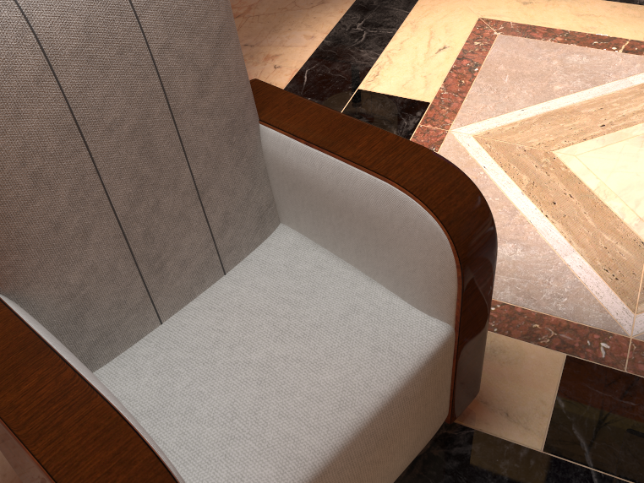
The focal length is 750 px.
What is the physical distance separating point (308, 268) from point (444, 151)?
3.04 ft

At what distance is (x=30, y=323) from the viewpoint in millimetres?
1038

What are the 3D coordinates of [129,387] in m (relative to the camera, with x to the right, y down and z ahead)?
(-0.30, 0.23, 1.20)

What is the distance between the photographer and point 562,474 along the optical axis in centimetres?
145

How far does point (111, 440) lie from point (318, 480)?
36cm

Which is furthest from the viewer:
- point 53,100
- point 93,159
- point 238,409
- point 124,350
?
point 124,350

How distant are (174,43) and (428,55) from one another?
1550 mm

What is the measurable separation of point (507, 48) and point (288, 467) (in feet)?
6.00

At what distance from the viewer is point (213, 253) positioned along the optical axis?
1.31m

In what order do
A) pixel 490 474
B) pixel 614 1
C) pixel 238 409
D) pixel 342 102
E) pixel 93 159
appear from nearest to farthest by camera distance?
pixel 93 159 → pixel 238 409 → pixel 490 474 → pixel 342 102 → pixel 614 1

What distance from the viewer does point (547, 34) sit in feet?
8.33

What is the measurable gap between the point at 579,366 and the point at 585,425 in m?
0.14

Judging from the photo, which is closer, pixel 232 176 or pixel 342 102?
pixel 232 176

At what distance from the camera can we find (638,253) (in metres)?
1.82

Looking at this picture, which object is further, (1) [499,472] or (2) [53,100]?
(1) [499,472]

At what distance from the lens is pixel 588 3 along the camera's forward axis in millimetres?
2665

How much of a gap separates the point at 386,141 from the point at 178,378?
508 mm

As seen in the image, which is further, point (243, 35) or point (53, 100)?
point (243, 35)

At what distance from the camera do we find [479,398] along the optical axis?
1571mm

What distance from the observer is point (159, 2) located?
1062 millimetres

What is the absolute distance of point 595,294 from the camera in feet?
5.71

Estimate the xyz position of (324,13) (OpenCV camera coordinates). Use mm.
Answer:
(11, -847, 2741)

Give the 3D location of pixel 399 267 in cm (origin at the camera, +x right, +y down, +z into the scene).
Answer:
(13, 4, 125)
